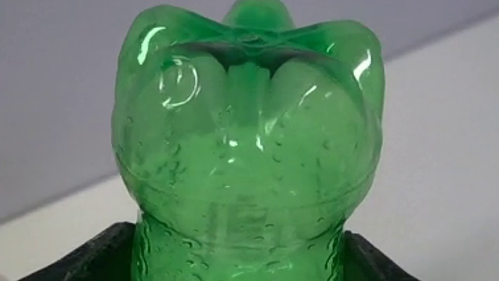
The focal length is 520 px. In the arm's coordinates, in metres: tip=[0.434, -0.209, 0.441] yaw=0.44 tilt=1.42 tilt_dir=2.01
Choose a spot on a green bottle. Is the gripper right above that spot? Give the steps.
Green bottle: pixel (247, 190)
Spot straight below the gripper: (237, 238)
Offset right in the picture ≈ 0.005 m
Offset up in the picture ≈ -0.009 m (measured in the arm's xy plane; from this camera angle, the point appears above the landing spot)
Picture right, in the arm's axes = (cos(yaw), sin(yaw)) = (cos(0.44), sin(0.44)) = (0.905, 0.426)
Picture up, in the arm's axes = (-sin(yaw), cos(yaw)) = (-0.426, 0.905)
Move = offset right × picture right + offset up × picture up = 0.005 × (0.905, 0.426) + (-0.009) × (-0.426, 0.905) = (0.008, -0.006) m
New position = tip + move = (0.434, -0.209) + (0.008, -0.006) = (0.442, -0.215) m
Length of the move = √(0.008² + (-0.006)²) = 0.010 m
Lined up (within 0.02 m)? 0.010 < 0.02, so yes
